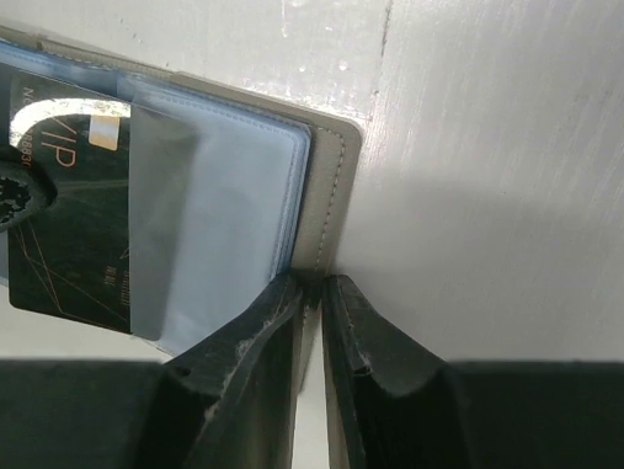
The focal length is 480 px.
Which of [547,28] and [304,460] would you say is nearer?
[547,28]

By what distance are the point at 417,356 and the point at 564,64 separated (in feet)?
0.237

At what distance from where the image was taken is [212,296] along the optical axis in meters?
0.158

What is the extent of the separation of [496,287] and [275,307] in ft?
0.202

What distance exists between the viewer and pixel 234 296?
0.507 feet

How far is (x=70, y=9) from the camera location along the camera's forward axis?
0.141 metres

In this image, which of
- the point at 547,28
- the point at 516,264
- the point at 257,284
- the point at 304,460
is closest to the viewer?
the point at 547,28

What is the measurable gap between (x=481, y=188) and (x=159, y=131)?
0.090m

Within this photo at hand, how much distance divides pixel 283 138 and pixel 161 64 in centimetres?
4.4

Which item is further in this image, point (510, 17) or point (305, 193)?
point (305, 193)

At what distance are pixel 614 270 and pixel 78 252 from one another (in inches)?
6.22

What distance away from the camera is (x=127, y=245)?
157mm

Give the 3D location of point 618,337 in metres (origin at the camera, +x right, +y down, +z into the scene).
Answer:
(0.080, 0.027, 0.125)

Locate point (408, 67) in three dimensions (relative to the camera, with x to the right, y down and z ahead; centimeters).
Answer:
(2.3, -4.1, 11.6)

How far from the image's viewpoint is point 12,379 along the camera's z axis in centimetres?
3.4

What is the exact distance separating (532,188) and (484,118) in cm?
2.1

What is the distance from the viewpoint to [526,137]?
113mm

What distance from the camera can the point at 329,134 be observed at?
5.07 inches

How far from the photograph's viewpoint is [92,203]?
0.151 m

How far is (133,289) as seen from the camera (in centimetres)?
16.6

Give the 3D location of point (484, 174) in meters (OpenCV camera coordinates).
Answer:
(0.043, -0.015, 0.120)

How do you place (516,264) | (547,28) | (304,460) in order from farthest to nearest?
(304,460)
(516,264)
(547,28)

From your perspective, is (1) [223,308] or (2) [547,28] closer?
(2) [547,28]
